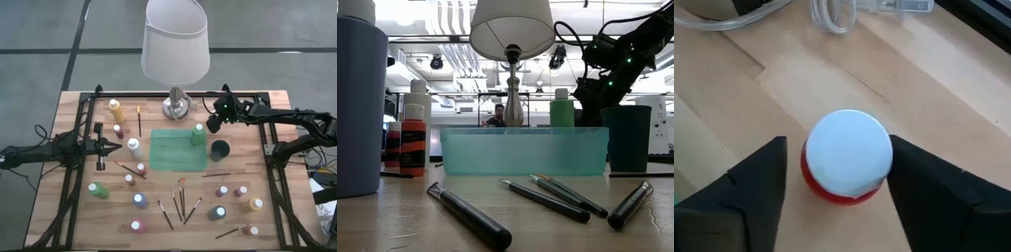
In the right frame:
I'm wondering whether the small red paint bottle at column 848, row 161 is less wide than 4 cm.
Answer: yes
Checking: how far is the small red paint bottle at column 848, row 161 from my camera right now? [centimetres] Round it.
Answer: 9 cm
